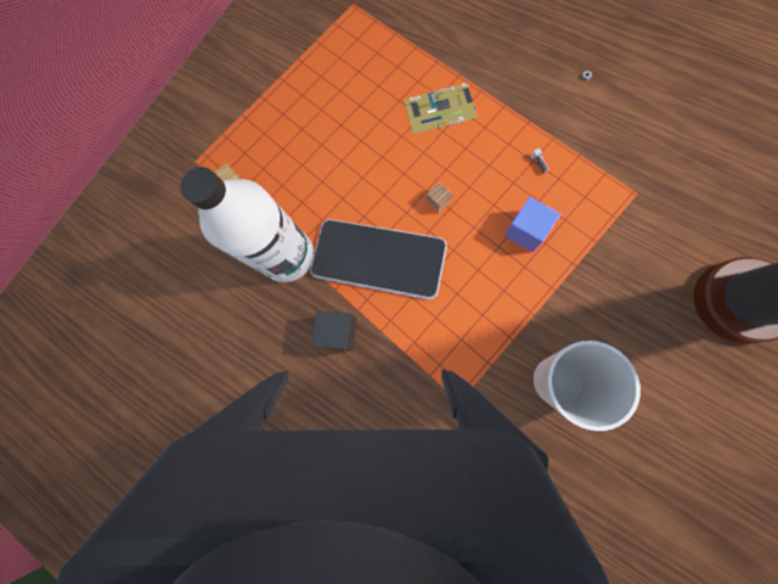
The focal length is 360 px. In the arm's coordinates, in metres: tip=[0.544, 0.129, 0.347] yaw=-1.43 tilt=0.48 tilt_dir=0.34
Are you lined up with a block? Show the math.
Block: at (439, 197)
Going straight down, the gripper lands at: (402, 370)
Gap right in the image ~ 0.049 m
Gap up in the image ~ 0.199 m
Image right, in the arm's axes = (cos(yaw), sin(yaw)) = (cos(-1.43), sin(-1.43)) = (0.140, -0.990)
Image up, in the arm's axes = (-sin(yaw), cos(yaw)) = (0.990, 0.140)
Move = gap right * image right + gap up * image up = 0.049 * (0.140, -0.990) + 0.199 * (0.990, 0.140) = (0.204, -0.021) m
Target = tip + move = (0.544, 0.129) + (0.204, -0.021) = (0.748, 0.108) m
Distance to move = sqrt(0.204**2 + (-0.021)**2) = 0.205 m
Lined up (within 0.02 m)? 0.205 >= 0.02, so no
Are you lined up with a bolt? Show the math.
Bolt: at (540, 159)
Going straight down, the gripper lands at: (402, 370)
Gap right in the image ~ 0.172 m
Gap up in the image ~ 0.246 m
Image right, in the arm's axes = (cos(yaw), sin(yaw)) = (cos(-1.43), sin(-1.43)) = (0.140, -0.990)
Image up, in the arm's axes = (-sin(yaw), cos(yaw)) = (0.990, 0.140)
Move = gap right * image right + gap up * image up = 0.172 * (0.140, -0.990) + 0.246 * (0.990, 0.140) = (0.268, -0.136) m
Target = tip + move = (0.544, 0.129) + (0.268, -0.136) = (0.812, -0.007) m
Distance to move = sqrt(0.268**2 + (-0.136)**2) = 0.301 m
Lined up (within 0.02 m)? 0.301 >= 0.02, so no
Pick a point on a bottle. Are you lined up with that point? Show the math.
Bottle: at (248, 224)
Going straight down, the gripper lands at: (402, 370)
Gap right in the image ~ -0.121 m
Gap up in the image ~ 0.126 m
Image right, in the arm's axes = (cos(yaw), sin(yaw)) = (cos(-1.43), sin(-1.43)) = (0.140, -0.990)
Image up, in the arm's axes = (-sin(yaw), cos(yaw)) = (0.990, 0.140)
Move = gap right * image right + gap up * image up = -0.121 * (0.140, -0.990) + 0.126 * (0.990, 0.140) = (0.108, 0.137) m
Target = tip + move = (0.544, 0.129) + (0.108, 0.137) = (0.652, 0.266) m
Distance to move = sqrt(0.108**2 + 0.137**2) = 0.174 m
Lined up (within 0.02 m)? 0.174 >= 0.02, so no
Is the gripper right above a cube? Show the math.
Cube: at (334, 330)
Going straight down, the gripper lands at: (402, 370)
Gap right in the image ~ -0.070 m
Gap up in the image ~ 0.043 m
Image right, in the arm's axes = (cos(yaw), sin(yaw)) = (cos(-1.43), sin(-1.43)) = (0.140, -0.990)
Image up, in the arm's axes = (-sin(yaw), cos(yaw)) = (0.990, 0.140)
Move = gap right * image right + gap up * image up = -0.070 * (0.140, -0.990) + 0.043 * (0.990, 0.140) = (0.033, 0.075) m
Target = tip + move = (0.544, 0.129) + (0.033, 0.075) = (0.577, 0.204) m
Distance to move = sqrt(0.033**2 + 0.075**2) = 0.082 m
Lined up (within 0.02 m)? 0.082 >= 0.02, so no
